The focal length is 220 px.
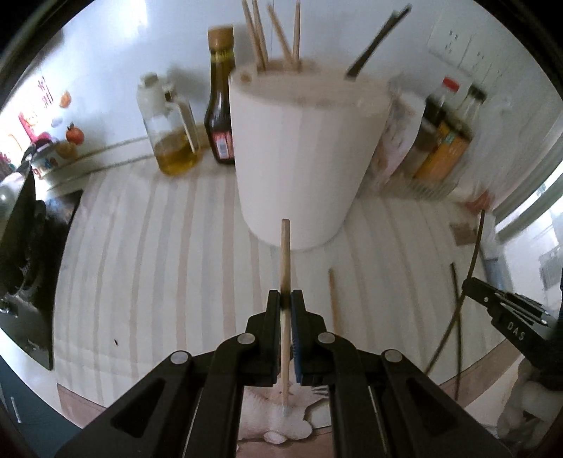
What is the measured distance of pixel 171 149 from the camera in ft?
1.02

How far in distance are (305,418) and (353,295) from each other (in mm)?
171

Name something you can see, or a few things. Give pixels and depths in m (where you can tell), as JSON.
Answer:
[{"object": "white utensil holder", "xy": [302, 154], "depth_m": 0.171}, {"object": "pale wooden chopstick", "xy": [285, 260], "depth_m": 0.138}, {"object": "oil jug", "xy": [172, 130], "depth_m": 0.281}, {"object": "dark utensil handle", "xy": [376, 39]}, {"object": "striped mat", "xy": [140, 264], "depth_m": 0.272}, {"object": "dark sauce bottle", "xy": [219, 102], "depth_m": 0.257}]

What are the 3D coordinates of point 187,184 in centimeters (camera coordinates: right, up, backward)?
(-15.5, 9.4, -34.0)

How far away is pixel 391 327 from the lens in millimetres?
251

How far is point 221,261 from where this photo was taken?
283mm

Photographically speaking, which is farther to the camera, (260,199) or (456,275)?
(456,275)

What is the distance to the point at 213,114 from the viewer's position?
27.1 cm

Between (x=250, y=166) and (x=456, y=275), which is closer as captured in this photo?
(x=250, y=166)

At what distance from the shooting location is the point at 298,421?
17.8 centimetres

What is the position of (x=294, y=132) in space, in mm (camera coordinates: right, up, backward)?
(13, 83, -155)

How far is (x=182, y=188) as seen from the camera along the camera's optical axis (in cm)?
33.5

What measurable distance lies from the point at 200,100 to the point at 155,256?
0.905ft

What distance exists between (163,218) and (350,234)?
29.0cm

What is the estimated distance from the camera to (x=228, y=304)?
0.26m

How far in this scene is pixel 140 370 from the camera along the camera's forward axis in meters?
0.20

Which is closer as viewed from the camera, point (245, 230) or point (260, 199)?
point (260, 199)

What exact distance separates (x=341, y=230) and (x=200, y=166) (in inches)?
10.54
